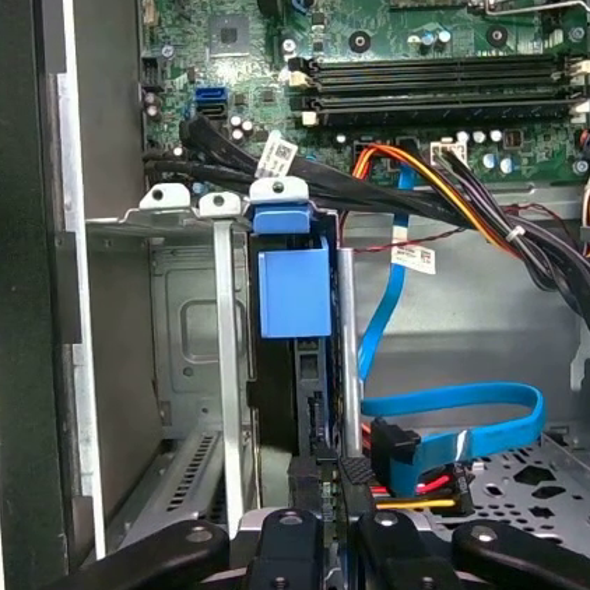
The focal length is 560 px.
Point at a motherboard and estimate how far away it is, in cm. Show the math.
Position in the image: (341, 39)
Edge pixels: (143, 55), (587, 55)
Size in pixels = 587 − 143 = 444 px
Physical size ≈ 24.1 cm
Depth = focal length × physical size / size in pixels = 560 × 24.1 / 444 = 30.4 cm
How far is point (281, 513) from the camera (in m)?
0.114
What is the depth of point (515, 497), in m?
0.259
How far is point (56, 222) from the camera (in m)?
0.156
